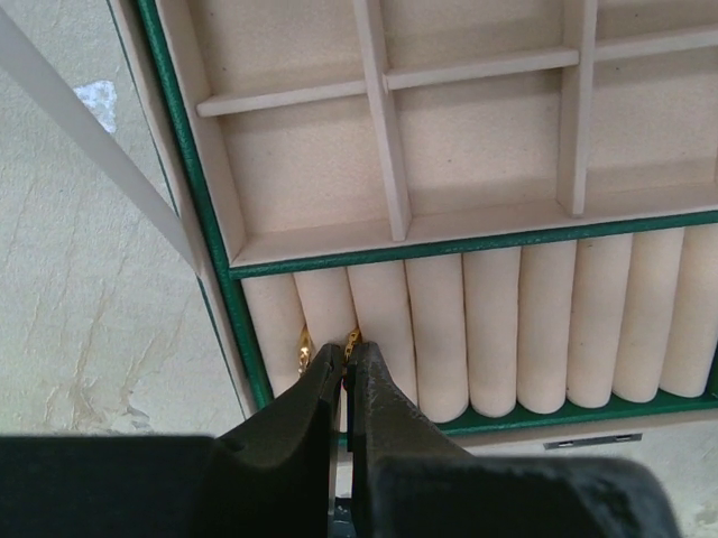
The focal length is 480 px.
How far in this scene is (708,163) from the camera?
0.433 ft

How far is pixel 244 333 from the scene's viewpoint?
0.466ft

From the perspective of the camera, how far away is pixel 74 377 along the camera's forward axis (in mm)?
226

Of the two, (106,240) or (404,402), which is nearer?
(404,402)

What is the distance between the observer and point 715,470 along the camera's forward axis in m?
0.239

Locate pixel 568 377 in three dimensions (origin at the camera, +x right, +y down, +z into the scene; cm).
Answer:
(6.8, 3.5, 15.3)

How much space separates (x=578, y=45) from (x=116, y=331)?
20.5 cm

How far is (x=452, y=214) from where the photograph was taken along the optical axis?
0.139 metres

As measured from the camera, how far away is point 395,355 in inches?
5.86

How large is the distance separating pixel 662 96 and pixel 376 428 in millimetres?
117

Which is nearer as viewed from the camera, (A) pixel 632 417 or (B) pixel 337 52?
(B) pixel 337 52

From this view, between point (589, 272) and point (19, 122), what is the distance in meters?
0.199

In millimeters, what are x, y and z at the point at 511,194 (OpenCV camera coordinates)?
(44, -22, 139)

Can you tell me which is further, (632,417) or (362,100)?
(632,417)

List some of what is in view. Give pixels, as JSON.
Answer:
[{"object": "small gold ring", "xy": [353, 337]}]

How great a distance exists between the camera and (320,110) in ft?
0.431

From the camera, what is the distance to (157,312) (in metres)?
0.209

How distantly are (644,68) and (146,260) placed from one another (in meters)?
0.185
